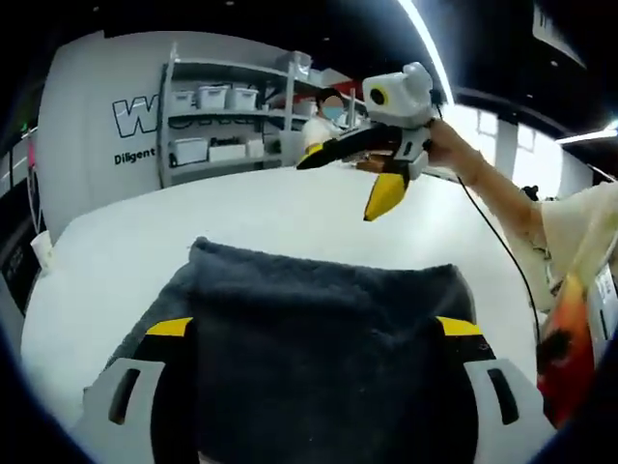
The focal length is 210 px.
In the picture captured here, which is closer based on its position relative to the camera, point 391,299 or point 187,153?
point 391,299

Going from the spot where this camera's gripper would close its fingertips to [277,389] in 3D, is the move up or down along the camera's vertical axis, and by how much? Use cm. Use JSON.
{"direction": "down", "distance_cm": 6.7}

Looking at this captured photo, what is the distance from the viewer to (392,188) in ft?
0.537

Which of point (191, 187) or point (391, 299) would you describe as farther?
point (191, 187)

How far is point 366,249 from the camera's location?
35.2 cm

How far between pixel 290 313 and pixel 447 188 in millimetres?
1330

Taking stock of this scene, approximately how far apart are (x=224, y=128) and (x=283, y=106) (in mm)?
949

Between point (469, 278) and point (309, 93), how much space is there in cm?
339.1

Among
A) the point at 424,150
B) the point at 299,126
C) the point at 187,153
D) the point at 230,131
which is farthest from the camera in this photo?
the point at 299,126

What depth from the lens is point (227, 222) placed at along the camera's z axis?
41.6cm

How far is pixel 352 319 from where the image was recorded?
7.11 inches

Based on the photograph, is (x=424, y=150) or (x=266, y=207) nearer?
(x=424, y=150)

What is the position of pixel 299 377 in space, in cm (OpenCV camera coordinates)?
(-1.0, 11.3, 13.1)

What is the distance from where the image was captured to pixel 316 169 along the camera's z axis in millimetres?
1143

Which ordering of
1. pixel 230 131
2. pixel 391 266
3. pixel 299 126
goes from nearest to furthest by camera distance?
pixel 391 266
pixel 230 131
pixel 299 126

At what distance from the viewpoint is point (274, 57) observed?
2230 millimetres

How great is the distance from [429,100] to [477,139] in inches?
223.08

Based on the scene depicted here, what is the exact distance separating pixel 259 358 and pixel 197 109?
2057 mm

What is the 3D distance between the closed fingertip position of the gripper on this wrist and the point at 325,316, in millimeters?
64

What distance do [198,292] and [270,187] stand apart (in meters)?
0.581

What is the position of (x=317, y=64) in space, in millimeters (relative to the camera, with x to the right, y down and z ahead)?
(82, -3240, 2981)

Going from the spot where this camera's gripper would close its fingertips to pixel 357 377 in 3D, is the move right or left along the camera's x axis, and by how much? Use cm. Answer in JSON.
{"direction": "right", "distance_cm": 3.9}

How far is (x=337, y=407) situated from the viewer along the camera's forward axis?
10.8cm

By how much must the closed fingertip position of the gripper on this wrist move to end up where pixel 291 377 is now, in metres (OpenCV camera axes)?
(-0.014, 0.063, 0.006)

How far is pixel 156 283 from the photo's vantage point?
219mm

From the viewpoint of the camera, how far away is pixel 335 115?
4.802 feet

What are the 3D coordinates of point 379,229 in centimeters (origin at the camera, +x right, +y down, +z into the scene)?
(14.8, -0.6, 43.6)
